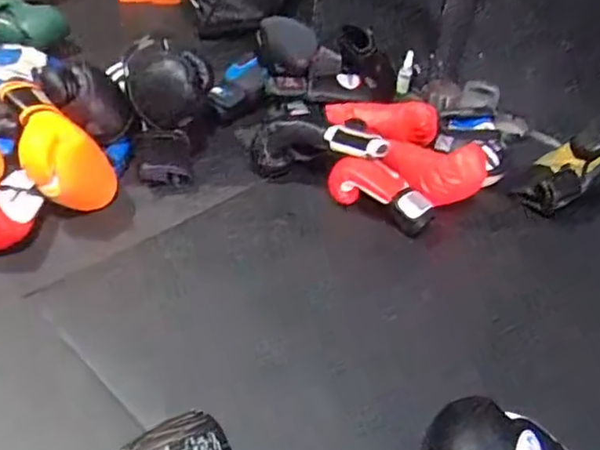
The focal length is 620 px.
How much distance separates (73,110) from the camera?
121.5 centimetres

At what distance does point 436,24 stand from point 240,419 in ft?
3.500

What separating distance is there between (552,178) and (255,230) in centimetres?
61.9

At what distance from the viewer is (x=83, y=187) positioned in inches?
45.76

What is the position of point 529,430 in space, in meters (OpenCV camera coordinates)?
(0.291, 0.260, 0.776)

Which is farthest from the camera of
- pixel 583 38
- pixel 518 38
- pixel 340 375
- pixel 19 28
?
pixel 19 28

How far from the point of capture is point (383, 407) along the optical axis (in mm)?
1124

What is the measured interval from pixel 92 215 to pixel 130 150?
0.520 feet

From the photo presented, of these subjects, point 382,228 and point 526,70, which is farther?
point 526,70

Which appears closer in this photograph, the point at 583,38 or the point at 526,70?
the point at 583,38

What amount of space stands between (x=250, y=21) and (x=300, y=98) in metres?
0.505

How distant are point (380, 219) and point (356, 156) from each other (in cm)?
13.6

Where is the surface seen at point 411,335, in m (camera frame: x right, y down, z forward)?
(0.207, 0.207, 1.145)

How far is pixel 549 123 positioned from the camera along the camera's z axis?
1.490 m

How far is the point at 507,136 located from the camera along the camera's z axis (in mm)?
1470

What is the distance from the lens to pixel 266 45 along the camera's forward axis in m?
1.476

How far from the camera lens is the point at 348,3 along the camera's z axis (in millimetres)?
1699

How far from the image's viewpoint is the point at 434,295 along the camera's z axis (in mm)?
1158

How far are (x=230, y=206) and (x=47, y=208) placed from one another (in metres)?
0.346

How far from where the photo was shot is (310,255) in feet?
3.981

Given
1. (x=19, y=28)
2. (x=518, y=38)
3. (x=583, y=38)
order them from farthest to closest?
(x=19, y=28) > (x=518, y=38) > (x=583, y=38)

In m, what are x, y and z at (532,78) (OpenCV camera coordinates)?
(0.557, -0.353, 1.475)

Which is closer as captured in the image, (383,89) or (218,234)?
(218,234)
